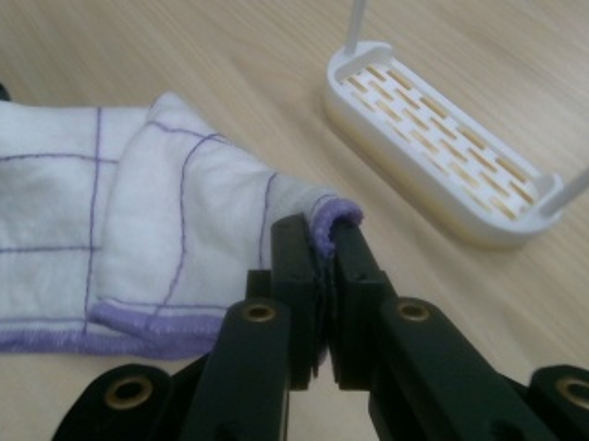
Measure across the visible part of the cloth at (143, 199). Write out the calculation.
Actual span ≈ 12.2 cm
Edge pixels: (140, 353), (145, 109)
Span in pixels = √((145 − 140)² + (353 − 109)²) = 244 px
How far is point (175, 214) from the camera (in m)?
0.175
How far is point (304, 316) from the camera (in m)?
0.078
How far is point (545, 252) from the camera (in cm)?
23.2
